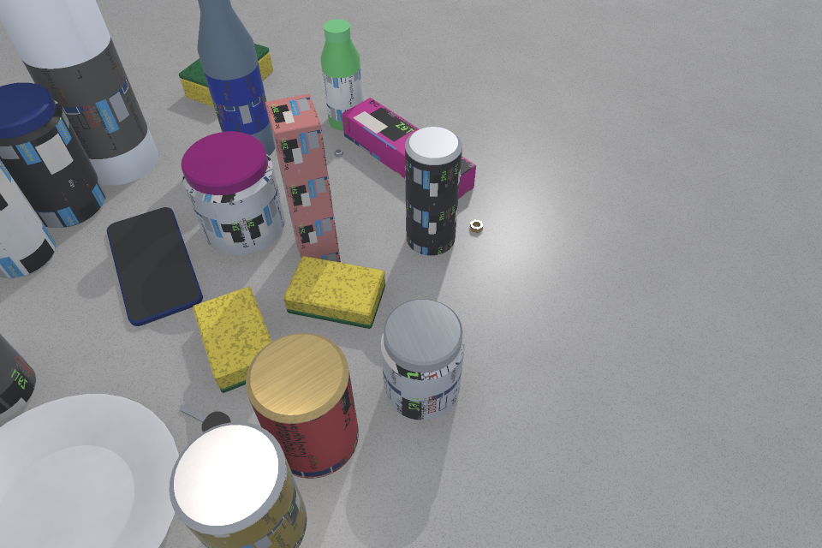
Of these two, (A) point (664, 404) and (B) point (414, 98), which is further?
(B) point (414, 98)

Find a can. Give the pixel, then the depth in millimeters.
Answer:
(431,189), 573 millimeters

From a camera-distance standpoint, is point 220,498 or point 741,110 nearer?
point 220,498

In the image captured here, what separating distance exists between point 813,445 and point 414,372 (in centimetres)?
34.7

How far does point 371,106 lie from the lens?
759 millimetres

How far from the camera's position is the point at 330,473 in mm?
499

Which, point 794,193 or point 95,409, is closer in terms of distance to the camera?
point 95,409

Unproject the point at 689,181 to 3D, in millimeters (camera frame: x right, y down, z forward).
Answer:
(330, -110, 725)

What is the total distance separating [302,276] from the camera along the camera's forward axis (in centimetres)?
60.3

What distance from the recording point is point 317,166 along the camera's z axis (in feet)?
1.777

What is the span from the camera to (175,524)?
0.479m

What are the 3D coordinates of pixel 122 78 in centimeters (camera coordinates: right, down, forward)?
(-31.2, -21.2, 66.2)

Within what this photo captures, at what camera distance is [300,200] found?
0.565 meters

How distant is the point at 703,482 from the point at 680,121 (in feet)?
1.601

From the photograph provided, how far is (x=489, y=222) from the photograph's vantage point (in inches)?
26.92

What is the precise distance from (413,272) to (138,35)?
0.628 meters

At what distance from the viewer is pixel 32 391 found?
1.790 feet

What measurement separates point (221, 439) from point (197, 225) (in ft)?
1.114
